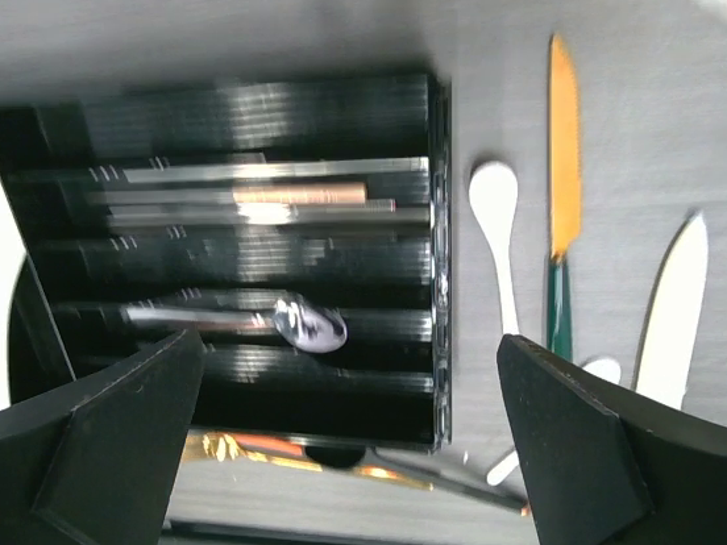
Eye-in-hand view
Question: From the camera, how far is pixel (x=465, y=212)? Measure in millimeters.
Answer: 294

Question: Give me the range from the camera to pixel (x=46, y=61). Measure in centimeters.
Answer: 29.7

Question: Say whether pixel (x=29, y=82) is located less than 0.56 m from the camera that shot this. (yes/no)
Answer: Yes

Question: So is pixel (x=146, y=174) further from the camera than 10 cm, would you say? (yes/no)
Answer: Yes

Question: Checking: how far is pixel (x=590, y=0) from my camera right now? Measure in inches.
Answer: 9.4

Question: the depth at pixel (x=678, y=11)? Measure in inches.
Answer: 9.3

